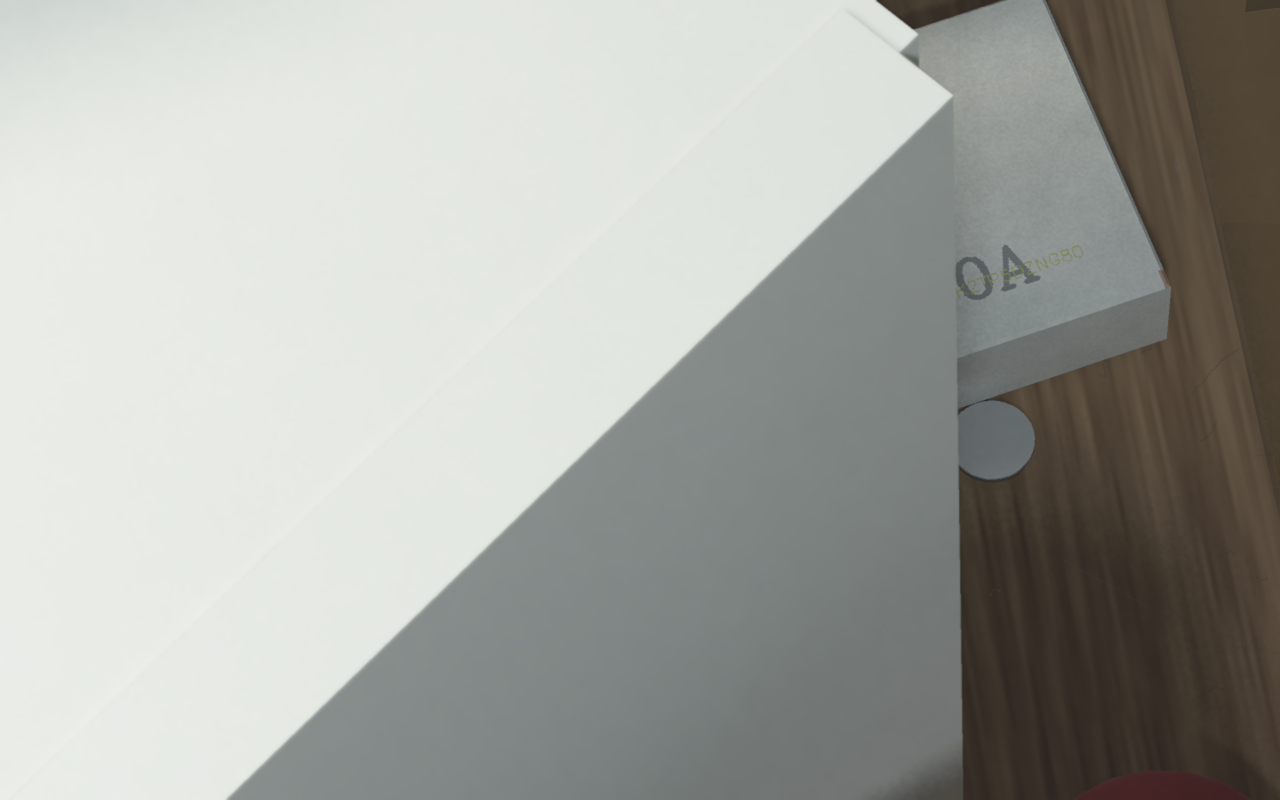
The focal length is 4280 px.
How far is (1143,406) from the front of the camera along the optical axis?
0.956 meters

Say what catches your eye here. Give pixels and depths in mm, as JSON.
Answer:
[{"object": "coin", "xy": [994, 441], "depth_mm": 953}]

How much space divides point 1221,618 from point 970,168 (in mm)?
114

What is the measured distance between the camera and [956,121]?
95.9 centimetres

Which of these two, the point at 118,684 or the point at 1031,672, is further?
the point at 1031,672

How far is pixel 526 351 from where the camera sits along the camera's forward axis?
47.9 cm

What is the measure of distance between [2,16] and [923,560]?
0.164 meters

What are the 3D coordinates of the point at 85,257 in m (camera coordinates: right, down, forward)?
(-0.063, -0.016, 0.489)

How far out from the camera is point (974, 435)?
95.4 cm

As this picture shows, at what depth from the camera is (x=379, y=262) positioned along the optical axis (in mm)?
486

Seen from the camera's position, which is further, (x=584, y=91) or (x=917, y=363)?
(x=917, y=363)

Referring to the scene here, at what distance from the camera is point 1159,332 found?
3.142ft

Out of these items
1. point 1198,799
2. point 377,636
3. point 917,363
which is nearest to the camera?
point 377,636

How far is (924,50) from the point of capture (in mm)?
967

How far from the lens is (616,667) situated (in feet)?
1.734

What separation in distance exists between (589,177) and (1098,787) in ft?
1.351

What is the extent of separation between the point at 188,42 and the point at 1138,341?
0.487 metres

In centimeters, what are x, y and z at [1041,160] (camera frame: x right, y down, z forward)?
(8.9, -5.3, 95.3)
